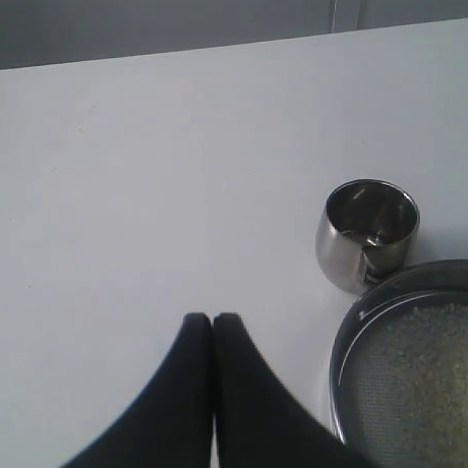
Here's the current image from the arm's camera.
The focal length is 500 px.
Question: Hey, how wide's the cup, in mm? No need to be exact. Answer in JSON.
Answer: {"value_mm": 65}

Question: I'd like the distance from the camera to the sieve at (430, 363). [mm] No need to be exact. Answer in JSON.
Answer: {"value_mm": 367}

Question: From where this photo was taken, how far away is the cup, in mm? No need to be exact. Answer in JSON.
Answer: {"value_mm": 417}

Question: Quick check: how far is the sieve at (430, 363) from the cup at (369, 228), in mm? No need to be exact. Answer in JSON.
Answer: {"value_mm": 112}

